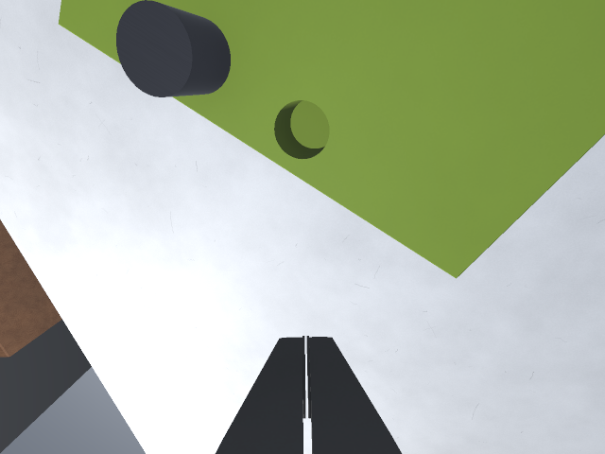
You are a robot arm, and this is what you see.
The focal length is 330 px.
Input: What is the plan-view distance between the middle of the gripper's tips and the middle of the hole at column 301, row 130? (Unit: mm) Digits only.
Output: 69
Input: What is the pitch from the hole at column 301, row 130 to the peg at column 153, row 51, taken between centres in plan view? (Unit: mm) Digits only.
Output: 53
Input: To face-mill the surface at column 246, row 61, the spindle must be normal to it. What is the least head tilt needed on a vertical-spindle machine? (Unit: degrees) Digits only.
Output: 0
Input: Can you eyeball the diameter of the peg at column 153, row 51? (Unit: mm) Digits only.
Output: 29
